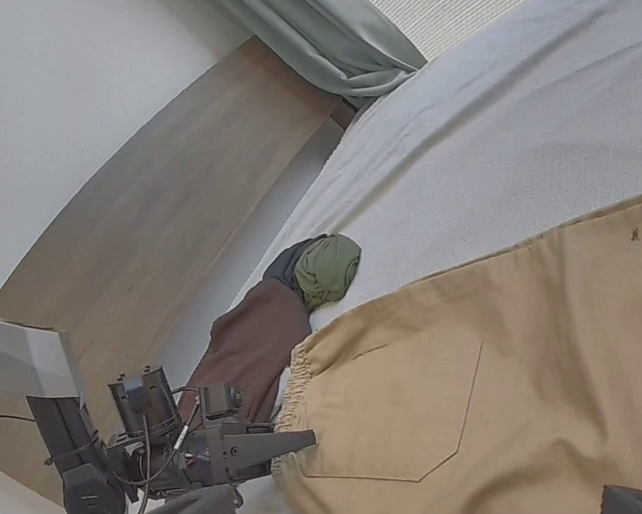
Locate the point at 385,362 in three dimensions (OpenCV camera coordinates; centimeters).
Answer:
(5.1, 8.5, 31.2)

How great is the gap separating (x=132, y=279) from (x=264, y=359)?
0.608 metres

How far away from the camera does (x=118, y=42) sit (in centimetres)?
113.9

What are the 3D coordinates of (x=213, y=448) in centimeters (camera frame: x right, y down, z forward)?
(-8.7, 14.3, 28.6)

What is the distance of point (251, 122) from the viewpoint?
1.246 meters

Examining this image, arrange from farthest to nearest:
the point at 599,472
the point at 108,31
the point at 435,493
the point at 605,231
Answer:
the point at 108,31, the point at 605,231, the point at 435,493, the point at 599,472

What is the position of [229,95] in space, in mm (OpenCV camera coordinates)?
(-301, -509, 1239)

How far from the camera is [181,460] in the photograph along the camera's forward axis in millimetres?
295

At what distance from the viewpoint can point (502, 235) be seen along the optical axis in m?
0.324

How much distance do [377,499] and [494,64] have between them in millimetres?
755

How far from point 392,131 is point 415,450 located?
0.791m

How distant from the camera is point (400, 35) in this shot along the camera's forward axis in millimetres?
1216

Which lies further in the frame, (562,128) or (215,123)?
(215,123)

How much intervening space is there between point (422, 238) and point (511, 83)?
0.999ft

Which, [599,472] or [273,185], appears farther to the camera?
[273,185]

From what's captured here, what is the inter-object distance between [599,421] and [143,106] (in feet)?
4.230

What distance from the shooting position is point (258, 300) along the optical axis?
633 mm

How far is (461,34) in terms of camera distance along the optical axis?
114.1cm

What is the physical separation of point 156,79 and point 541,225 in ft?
4.045

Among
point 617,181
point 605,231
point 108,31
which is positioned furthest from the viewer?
point 108,31

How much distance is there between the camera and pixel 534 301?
0.234m

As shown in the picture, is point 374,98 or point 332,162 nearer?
point 332,162

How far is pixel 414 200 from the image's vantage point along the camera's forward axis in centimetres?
53.2
